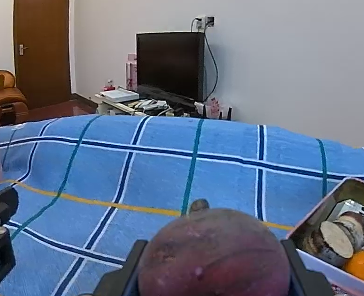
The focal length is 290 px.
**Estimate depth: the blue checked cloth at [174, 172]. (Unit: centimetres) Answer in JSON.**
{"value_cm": 32.9}

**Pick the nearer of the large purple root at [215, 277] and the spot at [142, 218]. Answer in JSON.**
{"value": "large purple root at [215, 277]"}

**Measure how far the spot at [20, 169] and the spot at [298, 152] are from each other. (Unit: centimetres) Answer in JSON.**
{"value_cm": 38.2}

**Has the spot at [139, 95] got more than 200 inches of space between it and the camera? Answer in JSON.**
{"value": false}

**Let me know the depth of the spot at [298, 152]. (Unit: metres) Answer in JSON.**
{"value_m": 0.322}

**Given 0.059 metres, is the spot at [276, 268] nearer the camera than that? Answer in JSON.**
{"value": false}

